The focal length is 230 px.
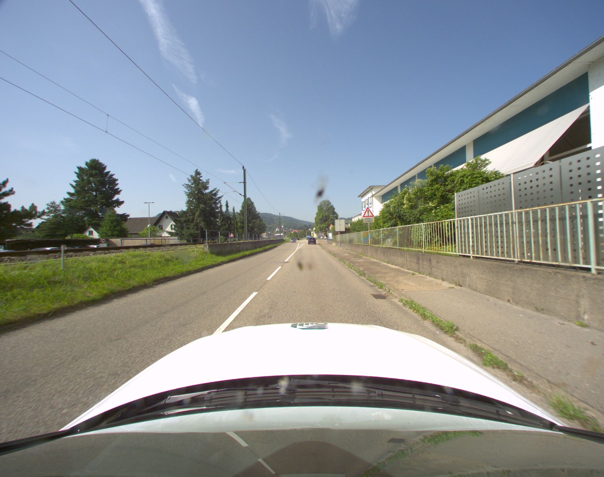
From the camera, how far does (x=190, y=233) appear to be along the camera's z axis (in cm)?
5098

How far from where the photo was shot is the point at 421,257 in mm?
8362

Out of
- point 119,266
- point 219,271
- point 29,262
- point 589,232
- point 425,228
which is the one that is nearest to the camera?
point 589,232

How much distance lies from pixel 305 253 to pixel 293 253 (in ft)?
3.99

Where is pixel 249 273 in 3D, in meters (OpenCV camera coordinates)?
(-2.57, 1.62, 10.26)

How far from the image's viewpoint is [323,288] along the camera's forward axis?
6.98 m

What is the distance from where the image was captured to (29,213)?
19039 mm

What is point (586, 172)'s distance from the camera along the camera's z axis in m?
3.56

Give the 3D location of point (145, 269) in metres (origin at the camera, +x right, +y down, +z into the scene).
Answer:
(-6.02, 1.21, 8.48)

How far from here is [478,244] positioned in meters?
5.75

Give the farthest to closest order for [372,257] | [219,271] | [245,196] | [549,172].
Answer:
[245,196] → [372,257] → [219,271] → [549,172]

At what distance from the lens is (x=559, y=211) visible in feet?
13.0

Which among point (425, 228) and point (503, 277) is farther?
point (425, 228)

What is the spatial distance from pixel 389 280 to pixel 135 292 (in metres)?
7.92

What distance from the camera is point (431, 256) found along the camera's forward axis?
761cm

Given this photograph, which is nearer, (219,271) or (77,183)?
(219,271)

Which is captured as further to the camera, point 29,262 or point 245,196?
point 245,196

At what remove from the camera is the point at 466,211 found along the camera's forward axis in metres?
6.35

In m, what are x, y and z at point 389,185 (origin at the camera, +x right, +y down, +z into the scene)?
(9.50, -5.79, 25.83)

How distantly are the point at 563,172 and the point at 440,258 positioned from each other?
372 cm

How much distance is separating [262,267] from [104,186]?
77.0 meters

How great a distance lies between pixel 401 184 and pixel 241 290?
926 inches

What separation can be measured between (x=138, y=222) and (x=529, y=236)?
253 ft
